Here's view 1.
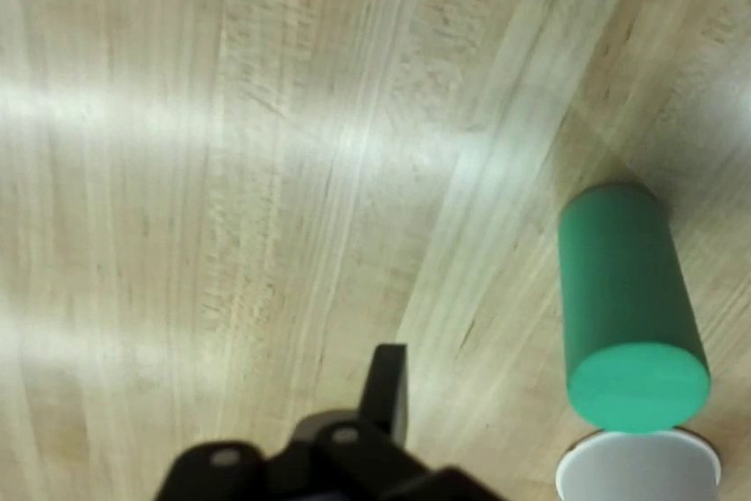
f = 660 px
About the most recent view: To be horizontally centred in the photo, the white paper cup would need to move left.
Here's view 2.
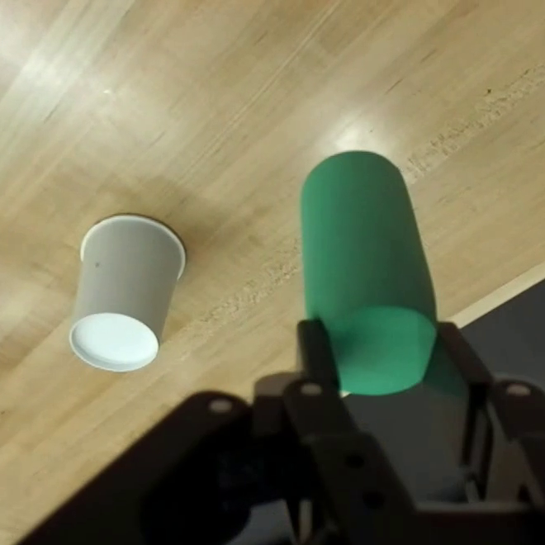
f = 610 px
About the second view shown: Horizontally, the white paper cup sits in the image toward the left.
